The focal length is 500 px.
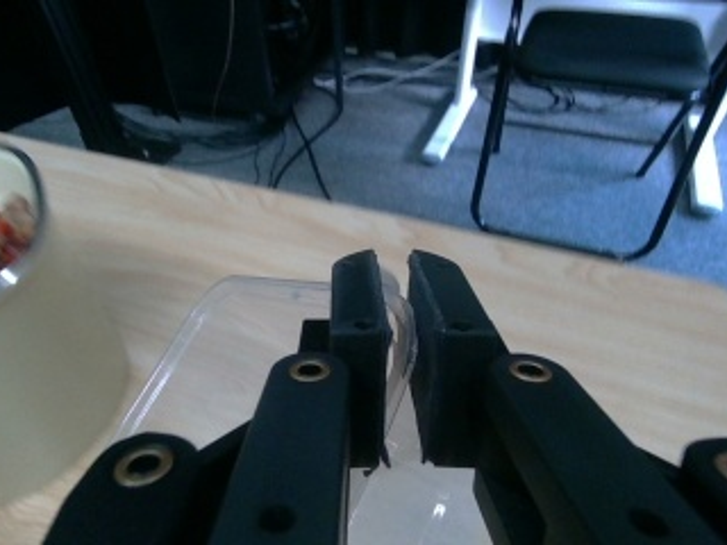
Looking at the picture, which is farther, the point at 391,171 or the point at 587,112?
the point at 587,112

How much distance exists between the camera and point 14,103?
140.8cm

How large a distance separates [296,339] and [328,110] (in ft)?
5.380

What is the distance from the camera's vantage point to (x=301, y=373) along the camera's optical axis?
0.237 feet

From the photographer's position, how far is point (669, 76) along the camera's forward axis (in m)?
0.997

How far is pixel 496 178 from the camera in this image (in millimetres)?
1493

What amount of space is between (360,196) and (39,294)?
4.205 ft

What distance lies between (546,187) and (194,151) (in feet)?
3.706

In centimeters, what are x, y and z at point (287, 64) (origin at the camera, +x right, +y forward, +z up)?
(-27.0, 173.0, 73.5)

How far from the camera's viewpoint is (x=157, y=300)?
0.349 meters

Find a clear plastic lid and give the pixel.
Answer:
(237, 341)

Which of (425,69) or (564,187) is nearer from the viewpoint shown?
(564,187)

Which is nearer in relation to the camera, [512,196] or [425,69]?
[512,196]

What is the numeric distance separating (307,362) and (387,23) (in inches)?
87.20

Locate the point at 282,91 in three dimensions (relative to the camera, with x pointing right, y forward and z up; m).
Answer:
(-0.282, 1.708, 0.630)

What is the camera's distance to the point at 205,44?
1.403 meters

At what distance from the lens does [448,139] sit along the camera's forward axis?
160.6 centimetres

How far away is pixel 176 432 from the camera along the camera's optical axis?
27.8 centimetres
